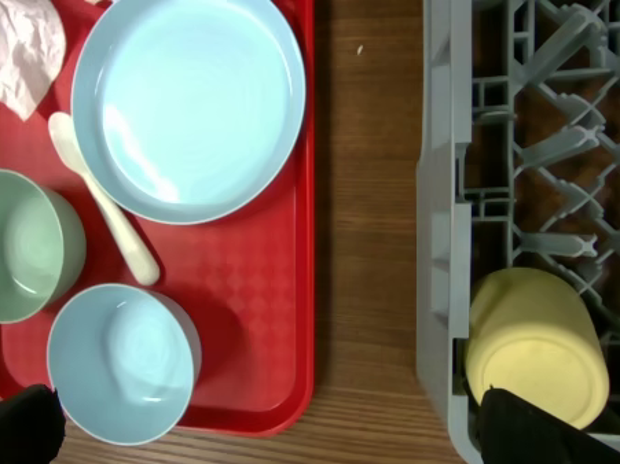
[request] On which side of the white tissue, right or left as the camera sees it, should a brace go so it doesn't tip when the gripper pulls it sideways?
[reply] Right
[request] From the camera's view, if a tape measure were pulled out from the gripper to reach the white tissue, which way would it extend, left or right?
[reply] Left
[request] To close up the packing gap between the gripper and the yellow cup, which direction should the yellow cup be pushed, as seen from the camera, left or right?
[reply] Left
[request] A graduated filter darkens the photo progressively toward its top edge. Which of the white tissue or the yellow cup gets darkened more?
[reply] The white tissue
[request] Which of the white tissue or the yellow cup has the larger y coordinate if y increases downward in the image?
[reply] The yellow cup
